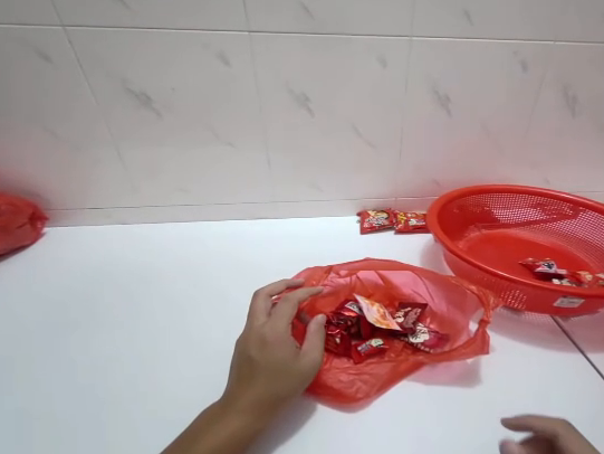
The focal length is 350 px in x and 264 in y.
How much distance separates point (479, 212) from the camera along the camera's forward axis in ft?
2.36

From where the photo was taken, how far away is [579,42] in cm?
46.9

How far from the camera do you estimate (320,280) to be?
1.487 ft

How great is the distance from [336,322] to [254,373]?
0.14m

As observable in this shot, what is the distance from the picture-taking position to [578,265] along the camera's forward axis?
541 millimetres

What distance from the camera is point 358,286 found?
548mm

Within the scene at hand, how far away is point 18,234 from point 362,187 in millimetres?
627

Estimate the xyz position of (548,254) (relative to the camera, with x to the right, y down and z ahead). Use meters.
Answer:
(0.445, 0.073, 0.581)

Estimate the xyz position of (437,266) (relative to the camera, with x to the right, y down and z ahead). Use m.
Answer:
(0.231, 0.091, 0.588)

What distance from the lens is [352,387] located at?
0.40 metres

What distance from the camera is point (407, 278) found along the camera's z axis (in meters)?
0.52

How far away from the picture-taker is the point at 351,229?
72.9 cm

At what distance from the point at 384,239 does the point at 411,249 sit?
0.07 m

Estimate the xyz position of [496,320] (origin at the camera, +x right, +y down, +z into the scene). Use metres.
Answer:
(0.274, 0.177, 0.484)

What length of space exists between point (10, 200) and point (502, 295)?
2.752 ft

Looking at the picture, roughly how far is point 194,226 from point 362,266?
17.65 inches

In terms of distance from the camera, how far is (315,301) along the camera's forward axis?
1.767ft
